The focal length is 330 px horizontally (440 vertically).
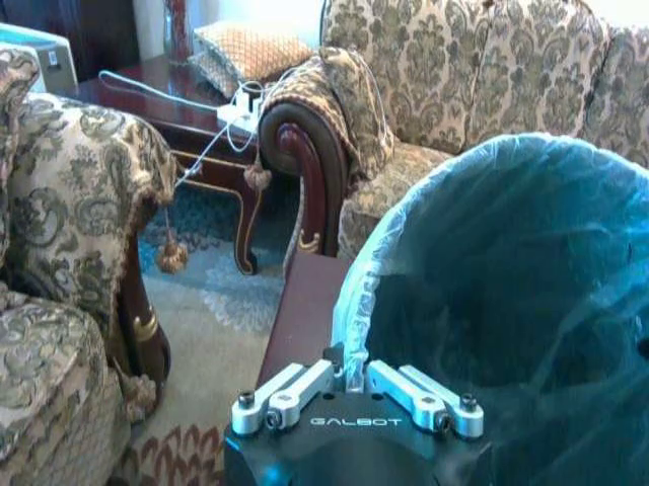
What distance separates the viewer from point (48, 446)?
22.33 inches

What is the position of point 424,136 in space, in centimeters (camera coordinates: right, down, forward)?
(45.8, -38.7, 157.5)

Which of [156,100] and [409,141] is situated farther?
[409,141]

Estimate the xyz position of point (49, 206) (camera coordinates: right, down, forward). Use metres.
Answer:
(-0.567, -0.056, 0.660)

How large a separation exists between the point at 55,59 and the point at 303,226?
1.250m

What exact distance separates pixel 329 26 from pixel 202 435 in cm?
136.9

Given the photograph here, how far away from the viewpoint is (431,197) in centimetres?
23.1

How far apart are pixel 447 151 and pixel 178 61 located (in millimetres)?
1427

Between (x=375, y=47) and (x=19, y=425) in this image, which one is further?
(x=375, y=47)

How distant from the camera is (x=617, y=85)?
1.459 m

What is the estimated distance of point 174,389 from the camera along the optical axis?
3.635 feet

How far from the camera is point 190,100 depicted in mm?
1416

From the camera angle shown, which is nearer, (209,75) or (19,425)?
(19,425)

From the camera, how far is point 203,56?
1583 mm

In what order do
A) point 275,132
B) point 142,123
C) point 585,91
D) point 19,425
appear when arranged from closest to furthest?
point 19,425
point 142,123
point 275,132
point 585,91

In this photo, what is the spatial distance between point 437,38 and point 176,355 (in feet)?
4.880

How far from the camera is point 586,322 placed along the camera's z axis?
259 millimetres

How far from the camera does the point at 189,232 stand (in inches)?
65.14

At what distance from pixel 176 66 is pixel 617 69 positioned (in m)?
2.098

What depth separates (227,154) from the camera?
1280 millimetres

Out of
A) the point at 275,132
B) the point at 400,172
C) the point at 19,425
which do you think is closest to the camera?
the point at 19,425

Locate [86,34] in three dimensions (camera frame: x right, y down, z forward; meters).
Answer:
(-1.197, -0.772, 1.615)

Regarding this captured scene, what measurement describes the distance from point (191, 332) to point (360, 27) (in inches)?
48.54
